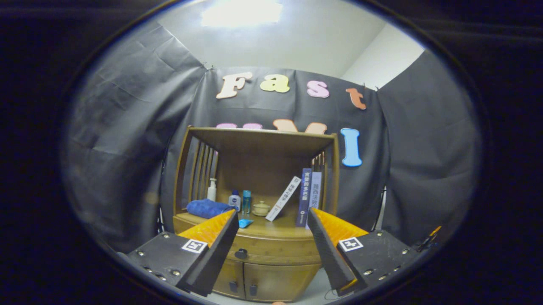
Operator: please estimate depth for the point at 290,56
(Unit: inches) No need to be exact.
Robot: 51 in
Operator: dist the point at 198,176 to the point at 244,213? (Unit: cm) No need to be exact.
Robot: 31 cm
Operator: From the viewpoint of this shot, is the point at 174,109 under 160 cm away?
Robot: yep
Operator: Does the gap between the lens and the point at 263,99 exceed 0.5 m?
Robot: yep
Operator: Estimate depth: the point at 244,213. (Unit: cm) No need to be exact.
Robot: 64 cm
